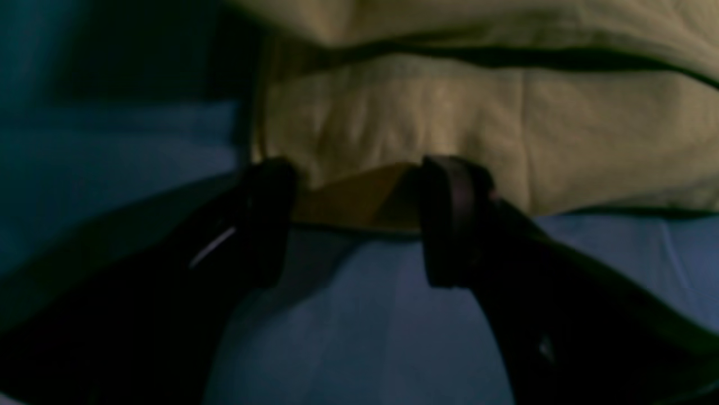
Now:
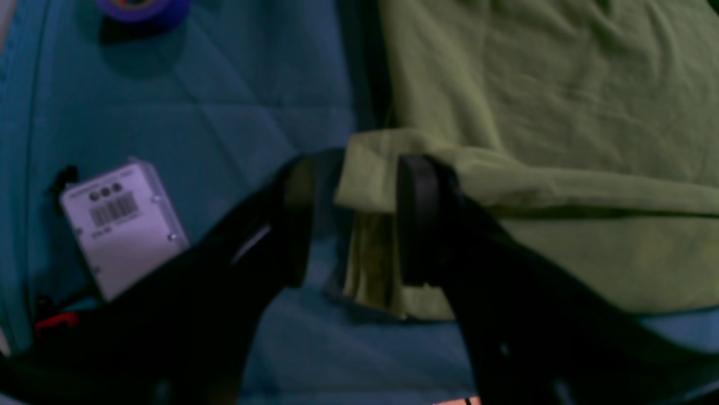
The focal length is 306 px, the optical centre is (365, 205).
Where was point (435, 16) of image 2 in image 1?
out of view
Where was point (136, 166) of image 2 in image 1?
out of view
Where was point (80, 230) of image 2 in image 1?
out of view
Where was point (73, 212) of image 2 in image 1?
out of view
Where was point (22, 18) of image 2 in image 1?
out of view
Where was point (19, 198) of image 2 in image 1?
out of view
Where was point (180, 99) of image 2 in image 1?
out of view
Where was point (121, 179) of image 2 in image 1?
out of view
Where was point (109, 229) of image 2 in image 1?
out of view
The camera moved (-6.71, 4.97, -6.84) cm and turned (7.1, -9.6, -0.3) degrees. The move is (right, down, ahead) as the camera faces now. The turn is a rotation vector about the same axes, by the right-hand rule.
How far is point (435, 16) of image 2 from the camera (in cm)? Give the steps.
In image 1: out of view, so can't triangulate
Estimated depth ≈ 19.5 cm
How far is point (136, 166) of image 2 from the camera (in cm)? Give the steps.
In image 1: out of view, so can't triangulate
Estimated depth ≈ 17.0 cm
